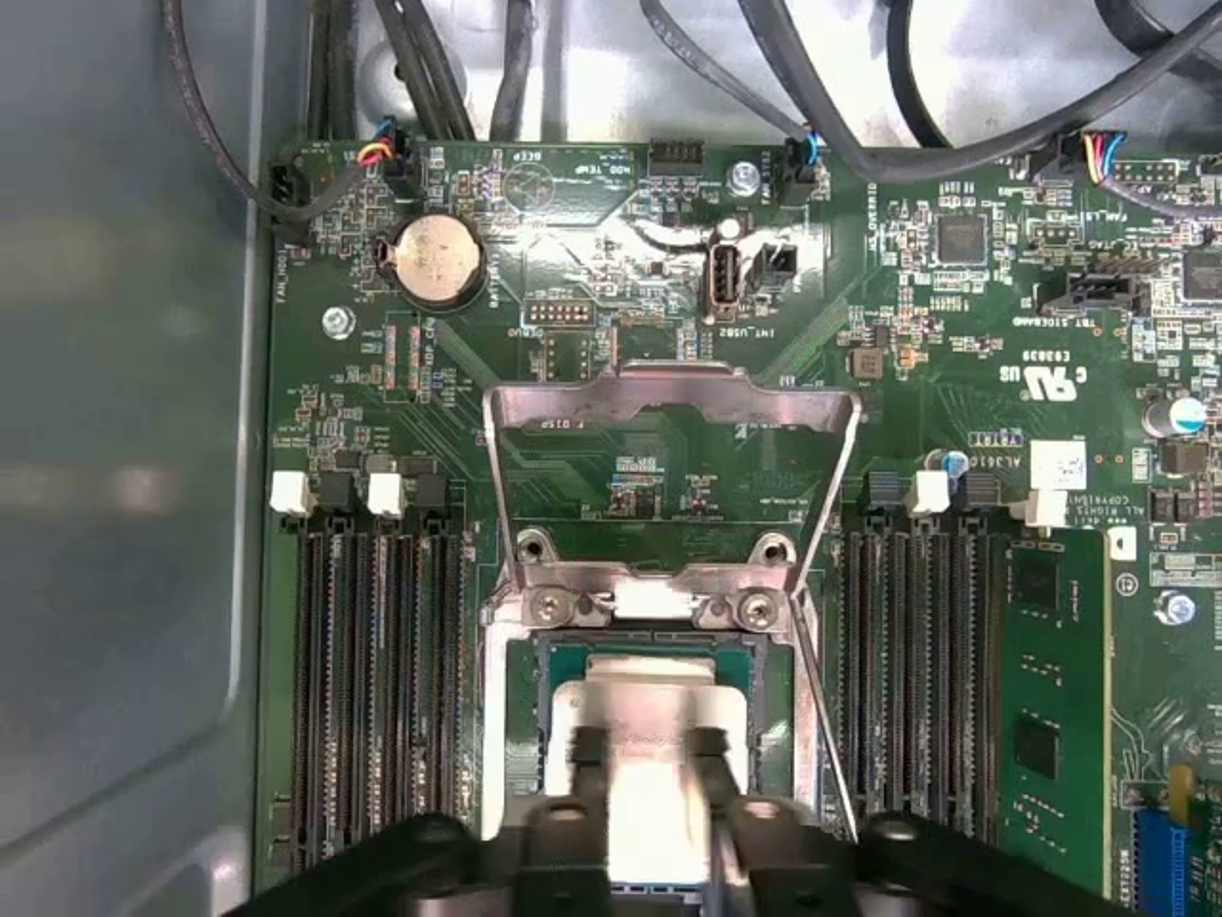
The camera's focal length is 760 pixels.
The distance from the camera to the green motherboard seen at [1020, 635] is 16 cm.
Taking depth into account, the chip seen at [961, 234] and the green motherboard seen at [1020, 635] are 9 cm apart.
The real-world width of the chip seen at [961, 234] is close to 1 cm.
